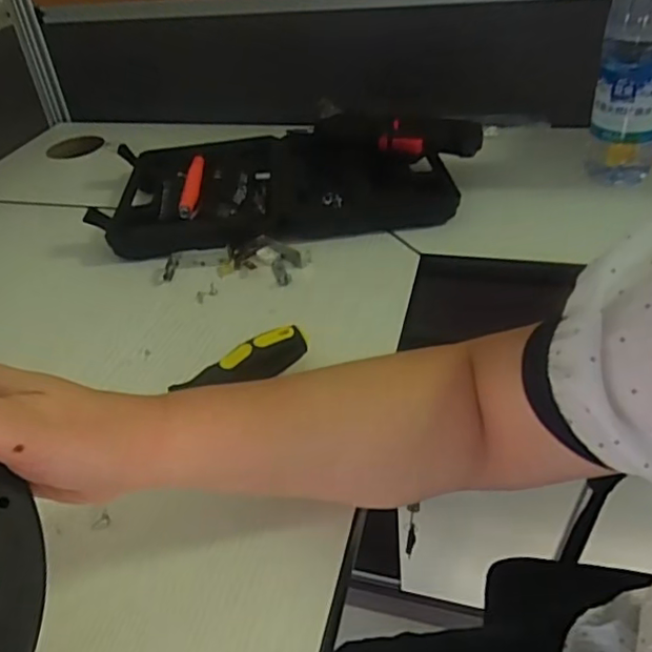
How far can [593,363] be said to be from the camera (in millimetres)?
286

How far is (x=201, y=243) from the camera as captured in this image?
564mm

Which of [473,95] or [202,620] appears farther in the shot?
[473,95]

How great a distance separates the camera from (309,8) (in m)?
0.709

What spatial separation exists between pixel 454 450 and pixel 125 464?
0.177 m

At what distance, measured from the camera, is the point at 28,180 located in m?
0.742

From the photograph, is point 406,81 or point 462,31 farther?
point 406,81

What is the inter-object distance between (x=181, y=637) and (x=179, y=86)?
80.1cm

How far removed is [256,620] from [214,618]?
21mm

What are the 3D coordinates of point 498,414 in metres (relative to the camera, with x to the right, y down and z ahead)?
(0.095, 0.048, 0.345)

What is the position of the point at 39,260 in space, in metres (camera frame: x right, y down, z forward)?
(-0.288, -0.067, 0.602)

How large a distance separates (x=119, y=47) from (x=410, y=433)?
2.476 feet

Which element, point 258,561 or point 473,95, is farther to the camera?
point 473,95

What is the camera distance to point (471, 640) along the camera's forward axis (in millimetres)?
560

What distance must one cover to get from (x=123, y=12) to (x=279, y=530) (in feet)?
2.335

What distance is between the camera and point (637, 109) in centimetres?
55.6

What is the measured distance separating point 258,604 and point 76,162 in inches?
26.05

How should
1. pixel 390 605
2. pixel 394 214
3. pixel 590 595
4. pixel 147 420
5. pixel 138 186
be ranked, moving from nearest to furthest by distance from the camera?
pixel 147 420 < pixel 394 214 < pixel 590 595 < pixel 138 186 < pixel 390 605

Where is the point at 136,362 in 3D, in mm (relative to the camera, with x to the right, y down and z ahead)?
(-147, 27, 472)

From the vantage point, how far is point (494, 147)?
69.8 centimetres

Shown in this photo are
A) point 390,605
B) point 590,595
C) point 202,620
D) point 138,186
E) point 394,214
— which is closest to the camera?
point 202,620

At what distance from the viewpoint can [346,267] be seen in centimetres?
54.7

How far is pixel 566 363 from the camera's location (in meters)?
0.303
